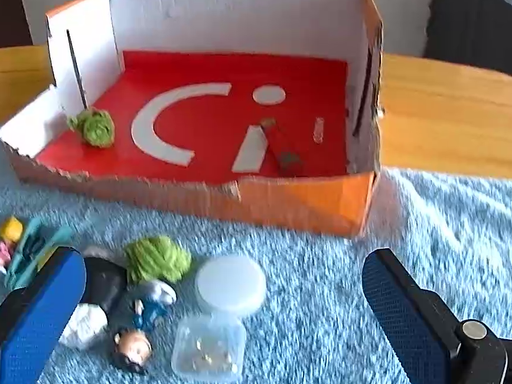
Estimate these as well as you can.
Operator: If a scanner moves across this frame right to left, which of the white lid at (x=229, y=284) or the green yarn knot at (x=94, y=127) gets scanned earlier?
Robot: The white lid
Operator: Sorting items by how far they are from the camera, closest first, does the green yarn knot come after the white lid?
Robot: Yes
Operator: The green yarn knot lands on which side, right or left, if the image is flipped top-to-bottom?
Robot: Left
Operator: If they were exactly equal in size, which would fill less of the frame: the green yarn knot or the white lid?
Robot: The green yarn knot
